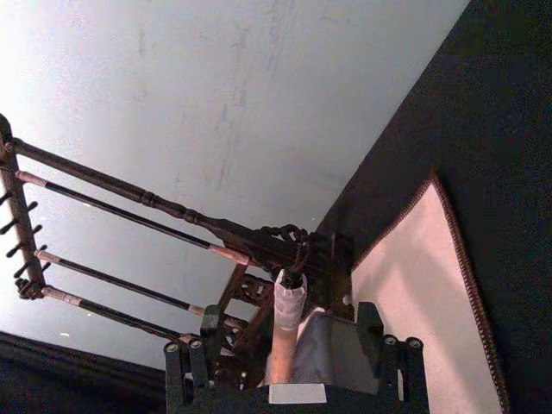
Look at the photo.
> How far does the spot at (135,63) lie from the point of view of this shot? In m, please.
0.388 meters
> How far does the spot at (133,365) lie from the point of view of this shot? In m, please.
1.031 meters
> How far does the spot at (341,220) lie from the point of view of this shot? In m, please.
0.423 meters
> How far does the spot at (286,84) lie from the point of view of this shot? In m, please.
0.378 meters
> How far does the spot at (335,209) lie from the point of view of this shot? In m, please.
0.463 meters
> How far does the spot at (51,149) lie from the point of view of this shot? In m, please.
0.494 meters
